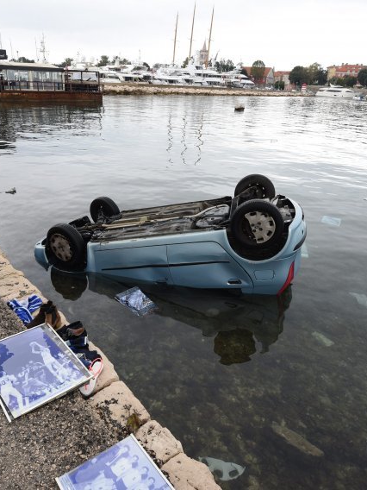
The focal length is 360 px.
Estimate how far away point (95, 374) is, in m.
3.40
